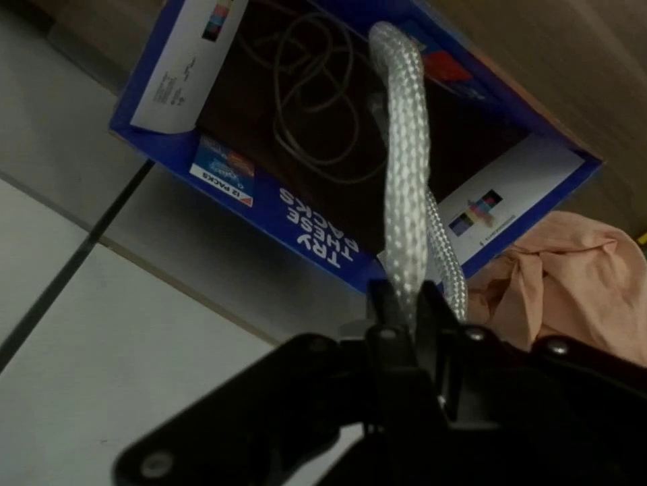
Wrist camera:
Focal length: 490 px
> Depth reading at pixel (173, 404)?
Its depth is about 10.0 inches.
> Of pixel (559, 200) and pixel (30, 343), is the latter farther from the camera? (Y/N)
N.
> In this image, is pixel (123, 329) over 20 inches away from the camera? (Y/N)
N.
